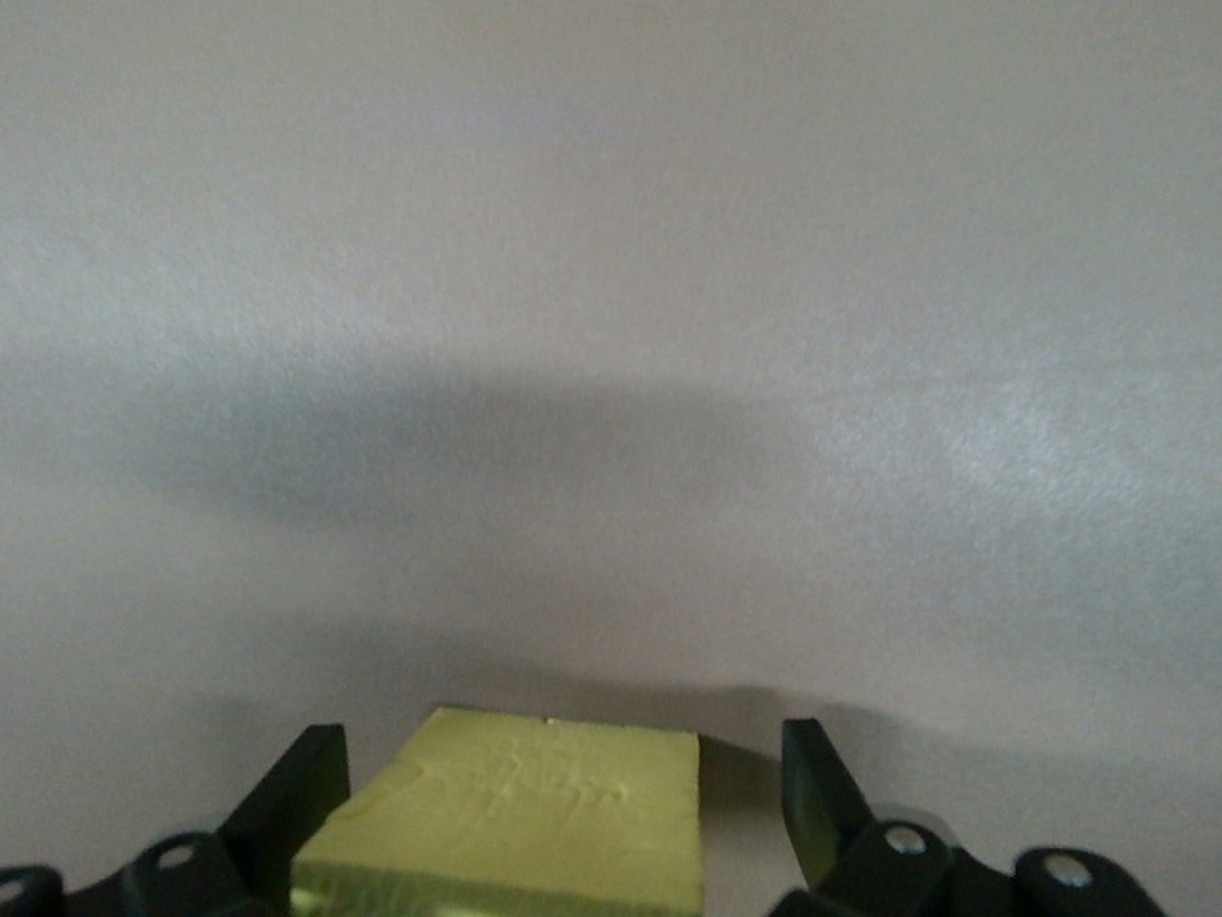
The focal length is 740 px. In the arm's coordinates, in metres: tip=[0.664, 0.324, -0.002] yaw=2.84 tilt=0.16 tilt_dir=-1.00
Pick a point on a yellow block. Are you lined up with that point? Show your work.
Yellow block: pixel (499, 816)
Where the gripper would land: (566, 730)
Gap right in the image ≈ -0.004 m
Gap up in the image ≈ 0.001 m
Image right, in the arm's axes = (cos(yaw), sin(yaw)) = (cos(2.84), sin(2.84)) = (-0.955, 0.297)
Image up, in the arm's axes = (-sin(yaw), cos(yaw)) = (-0.297, -0.955)
Move = gap right * image right + gap up * image up = -0.004 * (-0.955, 0.297) + 0.001 * (-0.297, -0.955) = (0.004, -0.002) m
New position = tip + move = (0.664, 0.324) + (0.004, -0.002) = (0.668, 0.322) m
Distance to move = sqrt(0.004^2 + (-0.002)^2) = 0.004 m
Lined up (within 0.02 m)? 0.004 < 0.02, so yes
